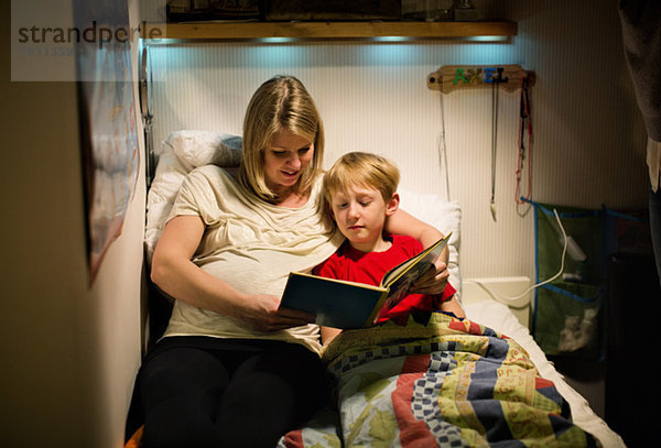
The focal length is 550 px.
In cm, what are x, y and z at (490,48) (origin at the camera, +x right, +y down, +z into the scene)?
(65, -71, 222)

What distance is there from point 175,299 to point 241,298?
0.33 meters

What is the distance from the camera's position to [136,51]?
1.72m

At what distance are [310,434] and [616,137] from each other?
1841mm

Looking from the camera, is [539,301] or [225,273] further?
[539,301]

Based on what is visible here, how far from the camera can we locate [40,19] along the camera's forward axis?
883mm

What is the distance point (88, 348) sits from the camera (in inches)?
42.1

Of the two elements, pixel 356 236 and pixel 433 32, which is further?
pixel 433 32

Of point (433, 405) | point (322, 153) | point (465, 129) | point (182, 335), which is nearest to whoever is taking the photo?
point (433, 405)

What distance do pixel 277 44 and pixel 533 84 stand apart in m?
1.05

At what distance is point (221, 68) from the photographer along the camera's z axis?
2104mm

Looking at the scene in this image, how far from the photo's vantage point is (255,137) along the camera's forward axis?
1670 millimetres

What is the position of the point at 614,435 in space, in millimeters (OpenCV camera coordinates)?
(687, 512, 1325)

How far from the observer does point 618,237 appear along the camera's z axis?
228 cm

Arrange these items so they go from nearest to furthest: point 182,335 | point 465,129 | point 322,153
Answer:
point 182,335
point 322,153
point 465,129

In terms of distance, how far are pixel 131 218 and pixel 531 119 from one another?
163 centimetres

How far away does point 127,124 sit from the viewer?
1.43m

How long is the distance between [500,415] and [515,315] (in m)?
1.26

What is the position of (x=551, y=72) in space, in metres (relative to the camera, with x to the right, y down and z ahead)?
(0.90, -0.62, 2.24)

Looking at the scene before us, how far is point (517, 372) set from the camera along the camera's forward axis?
128cm

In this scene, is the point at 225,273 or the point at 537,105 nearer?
the point at 225,273

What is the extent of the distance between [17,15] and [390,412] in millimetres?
1023
